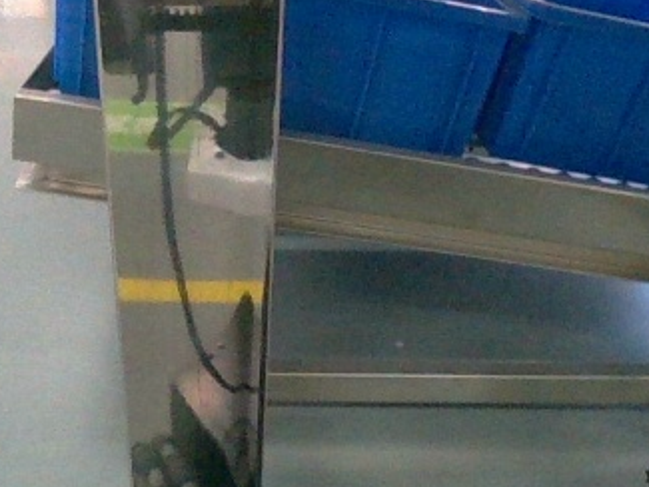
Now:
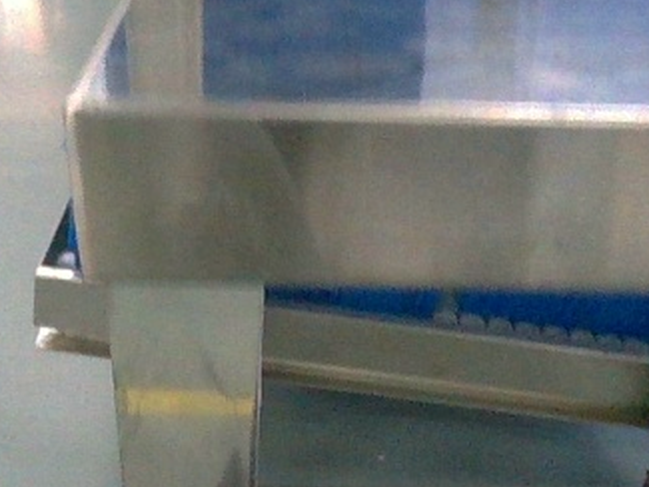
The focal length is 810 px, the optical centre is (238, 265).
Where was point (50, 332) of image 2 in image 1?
[36, 167]
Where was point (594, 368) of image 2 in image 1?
[643, 215]
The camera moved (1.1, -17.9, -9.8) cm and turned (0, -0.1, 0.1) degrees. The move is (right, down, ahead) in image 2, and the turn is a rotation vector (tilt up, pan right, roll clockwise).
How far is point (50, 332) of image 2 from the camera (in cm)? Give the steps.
Same point in image 1: (36, 167)
Lens distortion: small
Without the rotation = (36, 167) rotated by (0, 0.1, -0.1) degrees = (37, 167)
Parallax in y = 167 − 332 = -165 px
Pixels from centre = 167 − 265 = -98 px
Depth = (focal length × move down − pixels from centre × move ahead) ÷ parallax = (810 × (-17.9) − (-98) × (-9.8)) ÷ (-165) = (-14499 − 960.4) ÷ (-165) = -15459.4 ÷ (-165) = 93.7 cm
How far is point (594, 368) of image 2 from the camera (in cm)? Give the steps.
Same point in image 1: (643, 215)
Lens distortion: small
Without the rotation = (643, 215) rotated by (0, 0.1, -0.1) degrees = (645, 214)
Parallax in y = 214 − 368 = -154 px
Pixels from centre = 214 − 265 = -51 px
Depth = (focal length × move down − pixels from centre × move ahead) ÷ parallax = (810 × (-17.9) − (-51) × (-9.8)) ÷ (-154) = (-14499 − 499.8) ÷ (-154) = -14998.8 ÷ (-154) = 97.4 cm
